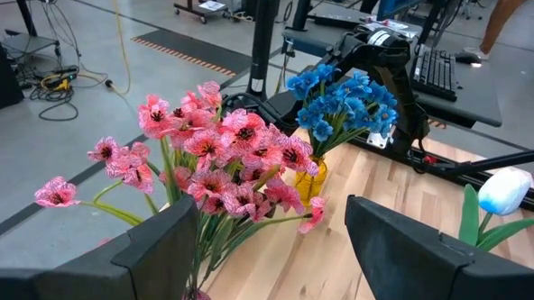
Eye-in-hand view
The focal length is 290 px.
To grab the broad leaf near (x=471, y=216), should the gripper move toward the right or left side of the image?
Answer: right
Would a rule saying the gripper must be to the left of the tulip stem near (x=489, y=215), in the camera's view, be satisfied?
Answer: yes
